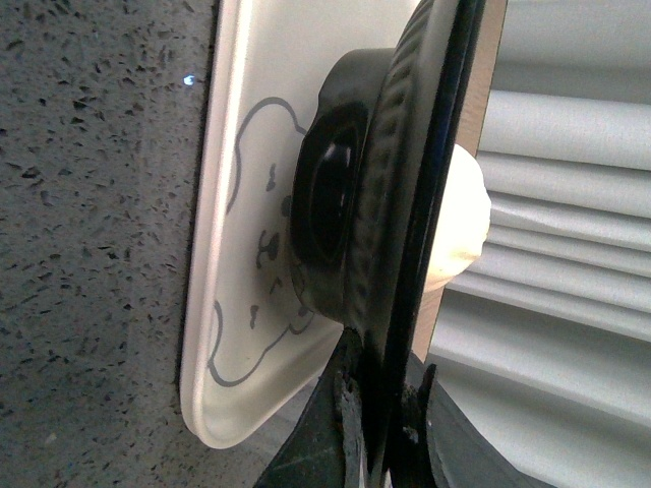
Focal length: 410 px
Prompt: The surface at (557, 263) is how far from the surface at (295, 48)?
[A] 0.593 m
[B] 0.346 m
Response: [B] 0.346 m

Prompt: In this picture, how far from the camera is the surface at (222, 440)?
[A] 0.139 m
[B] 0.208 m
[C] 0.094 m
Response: [A] 0.139 m

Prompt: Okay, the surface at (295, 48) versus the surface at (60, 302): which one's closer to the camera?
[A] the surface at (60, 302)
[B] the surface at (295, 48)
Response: [A] the surface at (60, 302)

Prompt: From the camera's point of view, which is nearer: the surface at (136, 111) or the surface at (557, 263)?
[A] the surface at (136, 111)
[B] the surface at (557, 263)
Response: [A] the surface at (136, 111)

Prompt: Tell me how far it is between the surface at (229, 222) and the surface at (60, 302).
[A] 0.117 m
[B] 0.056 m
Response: [B] 0.056 m

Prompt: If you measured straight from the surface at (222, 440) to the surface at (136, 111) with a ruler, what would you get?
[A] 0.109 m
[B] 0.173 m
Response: [A] 0.109 m

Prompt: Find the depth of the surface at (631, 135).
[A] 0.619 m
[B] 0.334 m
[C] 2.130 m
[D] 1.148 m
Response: [B] 0.334 m

